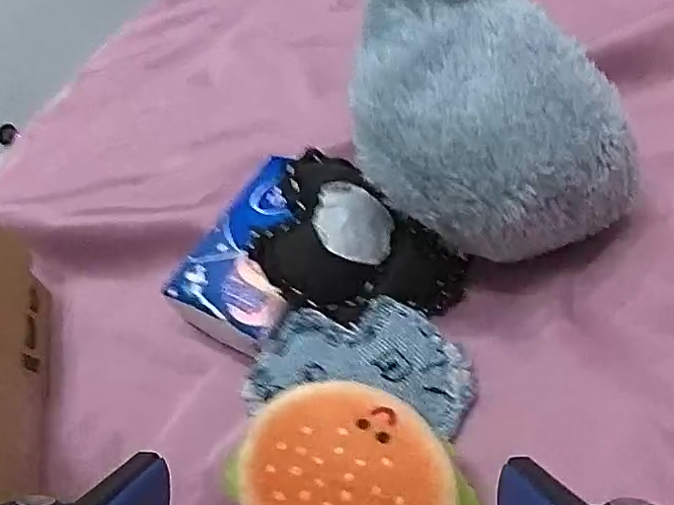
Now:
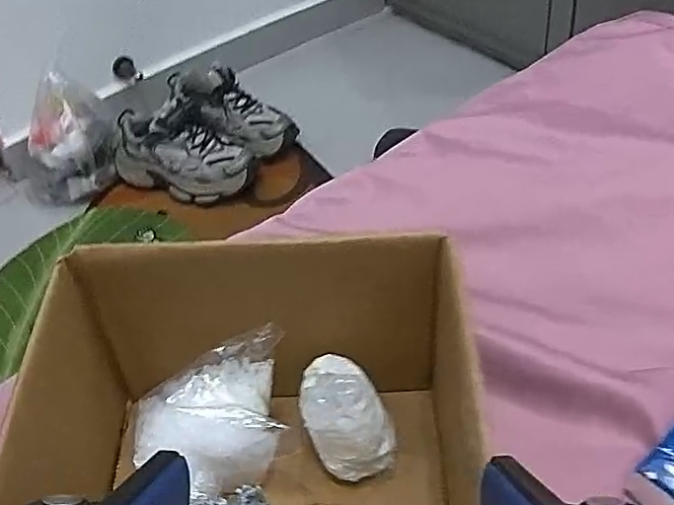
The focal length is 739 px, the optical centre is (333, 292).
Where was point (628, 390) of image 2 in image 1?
[197, 215]
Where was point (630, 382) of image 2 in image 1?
[202, 206]
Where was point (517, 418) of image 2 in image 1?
[100, 290]
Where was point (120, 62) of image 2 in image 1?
[3, 131]
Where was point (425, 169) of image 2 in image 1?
[66, 105]
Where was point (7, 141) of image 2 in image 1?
out of view
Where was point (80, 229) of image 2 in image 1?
hidden
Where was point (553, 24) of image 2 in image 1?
out of view
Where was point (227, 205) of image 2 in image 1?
hidden
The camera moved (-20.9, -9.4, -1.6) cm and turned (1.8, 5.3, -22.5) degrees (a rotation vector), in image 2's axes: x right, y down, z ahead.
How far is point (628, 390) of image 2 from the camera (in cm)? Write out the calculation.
Match in image 1: (197, 215)
Lens distortion: too large to triangulate
Depth ≈ 31.8 cm
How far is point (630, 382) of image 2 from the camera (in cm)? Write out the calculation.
Match in image 1: (202, 206)
Lens distortion: too large to triangulate
Depth ≈ 32.2 cm
